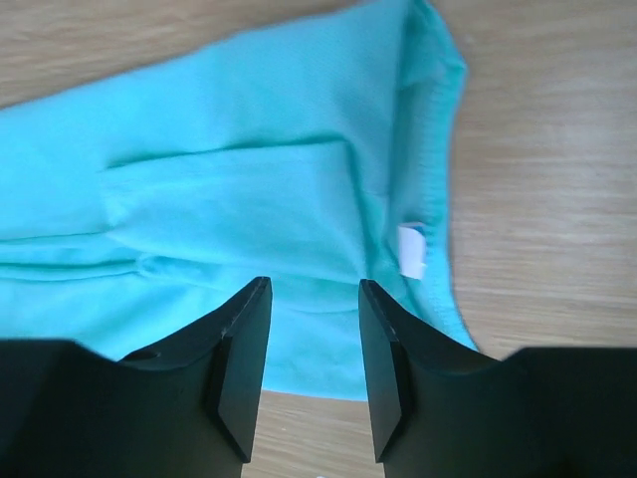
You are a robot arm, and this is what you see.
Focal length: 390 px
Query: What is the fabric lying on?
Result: A wood-look surface
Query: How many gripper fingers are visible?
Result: There are two gripper fingers visible.
Query: Work out how far the white label at pixel (410, 250) is from the spot at pixel (386, 17).
Result: 4.2 inches.
Query: How far does the white label at pixel (410, 250) lie from the point of view of this shot?
Result: 7.9 inches.
Query: Tell me: the spot at pixel (366, 308) or the spot at pixel (553, 40), which is nearer the camera?
Result: The spot at pixel (366, 308).
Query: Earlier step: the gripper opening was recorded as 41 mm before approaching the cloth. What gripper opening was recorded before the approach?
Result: The recorded gripper opening was 41 mm.
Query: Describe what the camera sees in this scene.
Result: A bright turquoise piece of fabric lies loosely folded on a light wood-look surface, with a small white tag near its right edge. Two dark gripper fingers reach in from the bottom of the view.
